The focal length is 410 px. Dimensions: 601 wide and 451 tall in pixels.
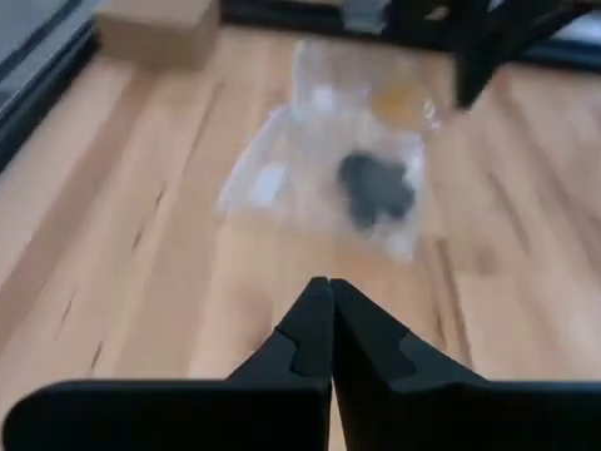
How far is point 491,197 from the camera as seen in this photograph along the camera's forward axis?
1.202 feet

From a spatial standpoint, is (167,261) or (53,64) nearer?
(167,261)

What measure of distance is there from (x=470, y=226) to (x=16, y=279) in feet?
1.108

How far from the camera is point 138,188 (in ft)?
1.063

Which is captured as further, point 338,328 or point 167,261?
point 167,261

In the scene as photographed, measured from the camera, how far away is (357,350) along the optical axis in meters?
0.074

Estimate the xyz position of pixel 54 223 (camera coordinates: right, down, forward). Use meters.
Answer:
(-0.180, -0.001, 0.292)

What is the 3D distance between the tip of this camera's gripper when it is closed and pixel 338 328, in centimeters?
2.7

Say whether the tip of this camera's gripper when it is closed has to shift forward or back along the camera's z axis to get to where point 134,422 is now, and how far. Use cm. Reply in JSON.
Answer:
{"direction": "back", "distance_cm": 7.5}

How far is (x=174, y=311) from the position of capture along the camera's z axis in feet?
0.848

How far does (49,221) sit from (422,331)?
0.276 metres

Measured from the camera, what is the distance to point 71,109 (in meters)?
0.378

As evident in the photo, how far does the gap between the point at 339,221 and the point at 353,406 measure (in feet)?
0.825

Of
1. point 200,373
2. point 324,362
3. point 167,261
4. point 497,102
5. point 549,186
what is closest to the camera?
point 324,362

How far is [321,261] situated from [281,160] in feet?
0.366

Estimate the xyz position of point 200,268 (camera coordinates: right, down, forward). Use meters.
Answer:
(-0.070, 0.030, 0.282)

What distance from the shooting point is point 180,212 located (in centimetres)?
31.2

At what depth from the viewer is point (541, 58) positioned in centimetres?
54.3

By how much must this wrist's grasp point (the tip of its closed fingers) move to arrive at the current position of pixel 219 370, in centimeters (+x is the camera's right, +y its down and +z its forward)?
(-5.6, 6.5, 12.8)

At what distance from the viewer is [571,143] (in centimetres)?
43.7

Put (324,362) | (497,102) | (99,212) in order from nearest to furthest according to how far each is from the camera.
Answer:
(324,362)
(99,212)
(497,102)

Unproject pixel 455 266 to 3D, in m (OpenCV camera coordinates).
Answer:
(0.117, 0.031, 0.309)

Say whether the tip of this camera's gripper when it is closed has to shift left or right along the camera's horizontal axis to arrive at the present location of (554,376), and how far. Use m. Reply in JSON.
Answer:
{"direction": "right", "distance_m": 0.155}

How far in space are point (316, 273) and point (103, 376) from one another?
5.82 inches

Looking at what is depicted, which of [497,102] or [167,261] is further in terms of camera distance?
[497,102]

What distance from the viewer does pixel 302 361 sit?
2.46 inches

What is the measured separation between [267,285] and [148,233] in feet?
0.319
